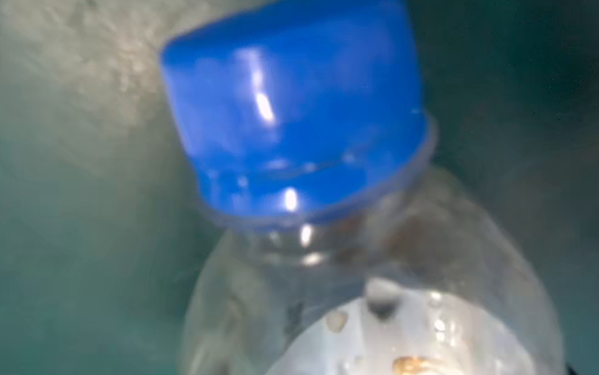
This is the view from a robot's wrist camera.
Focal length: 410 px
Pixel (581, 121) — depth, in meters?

Somewhere near 0.087 m.

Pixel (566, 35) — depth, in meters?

Somewhere near 0.077 m.

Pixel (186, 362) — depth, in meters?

Somewhere near 0.072 m.

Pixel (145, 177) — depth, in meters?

Somewhere near 0.095 m.

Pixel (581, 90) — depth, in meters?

Somewhere near 0.083 m.

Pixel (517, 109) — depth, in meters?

Somewhere near 0.086 m.

